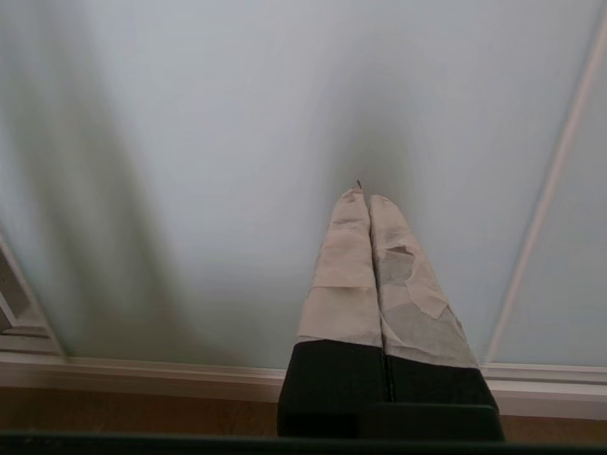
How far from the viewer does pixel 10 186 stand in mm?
591

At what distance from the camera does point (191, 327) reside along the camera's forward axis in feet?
2.360

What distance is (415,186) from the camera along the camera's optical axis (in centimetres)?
52.6

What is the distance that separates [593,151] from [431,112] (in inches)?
8.21

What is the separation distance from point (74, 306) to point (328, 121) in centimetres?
54.6

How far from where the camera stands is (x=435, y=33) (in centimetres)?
42.3

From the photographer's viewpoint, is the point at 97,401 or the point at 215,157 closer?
the point at 215,157

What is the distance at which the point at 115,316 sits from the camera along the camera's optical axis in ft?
2.376

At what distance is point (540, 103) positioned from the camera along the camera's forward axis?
45.1 cm

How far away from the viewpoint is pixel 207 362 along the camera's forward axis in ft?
2.556

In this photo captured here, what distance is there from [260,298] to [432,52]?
43.5 centimetres

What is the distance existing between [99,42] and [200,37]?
116 mm

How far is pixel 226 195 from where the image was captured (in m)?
0.562

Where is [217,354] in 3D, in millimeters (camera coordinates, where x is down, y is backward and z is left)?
(232, -759, 156)

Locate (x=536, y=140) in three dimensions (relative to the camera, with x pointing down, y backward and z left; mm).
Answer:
(-105, -476, -281)

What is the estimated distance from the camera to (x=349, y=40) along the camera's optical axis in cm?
43.7

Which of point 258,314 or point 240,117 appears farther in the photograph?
point 258,314

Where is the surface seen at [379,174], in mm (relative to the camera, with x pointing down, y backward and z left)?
(-68, -522, -97)

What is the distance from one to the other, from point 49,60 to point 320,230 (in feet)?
1.258

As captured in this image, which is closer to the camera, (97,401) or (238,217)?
(238,217)

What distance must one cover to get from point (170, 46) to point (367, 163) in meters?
0.262
